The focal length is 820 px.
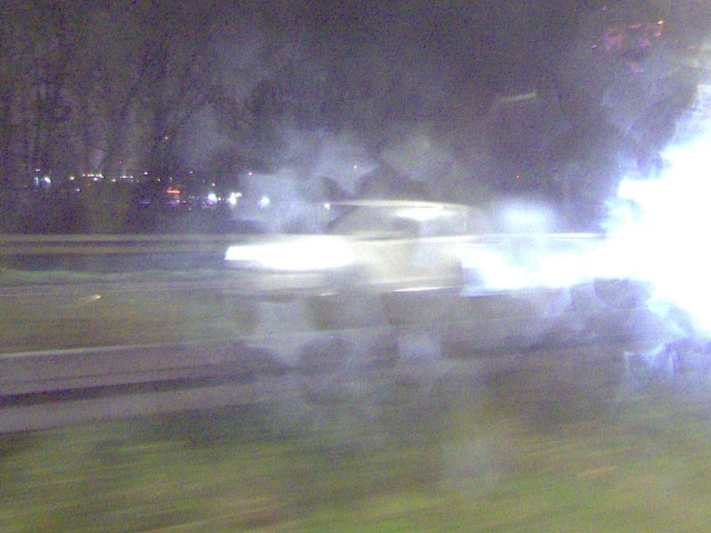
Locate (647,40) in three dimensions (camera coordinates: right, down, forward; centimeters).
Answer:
(943, -702, 2595)

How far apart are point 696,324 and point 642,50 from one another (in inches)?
1006

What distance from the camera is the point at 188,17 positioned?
1747 centimetres

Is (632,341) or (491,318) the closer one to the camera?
(491,318)

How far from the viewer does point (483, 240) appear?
40.1 feet

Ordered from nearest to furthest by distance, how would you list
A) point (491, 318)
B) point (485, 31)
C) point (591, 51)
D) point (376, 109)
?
point (491, 318) < point (591, 51) < point (485, 31) < point (376, 109)

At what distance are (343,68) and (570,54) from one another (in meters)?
9.11

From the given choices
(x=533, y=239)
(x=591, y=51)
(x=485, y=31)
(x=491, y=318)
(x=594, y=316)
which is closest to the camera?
(x=491, y=318)

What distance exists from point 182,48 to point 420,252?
338 inches

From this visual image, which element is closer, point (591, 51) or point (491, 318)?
point (491, 318)

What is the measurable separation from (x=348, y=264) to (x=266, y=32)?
8171mm

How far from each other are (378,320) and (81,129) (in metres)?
15.0

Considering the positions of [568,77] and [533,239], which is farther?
[568,77]

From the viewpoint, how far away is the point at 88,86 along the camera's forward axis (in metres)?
18.4

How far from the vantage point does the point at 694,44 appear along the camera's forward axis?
2546 cm

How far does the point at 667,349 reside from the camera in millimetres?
5299

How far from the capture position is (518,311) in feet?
14.9

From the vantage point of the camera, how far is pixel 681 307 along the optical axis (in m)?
5.12

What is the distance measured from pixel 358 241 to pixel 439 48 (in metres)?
22.4

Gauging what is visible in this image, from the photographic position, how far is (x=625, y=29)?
81.0ft

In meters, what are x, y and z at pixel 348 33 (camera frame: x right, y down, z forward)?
(-0.30, -9.10, 32.54)

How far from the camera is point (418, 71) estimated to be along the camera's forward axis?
31.7 meters

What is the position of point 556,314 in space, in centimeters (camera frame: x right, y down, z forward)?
(112, 25, 459)
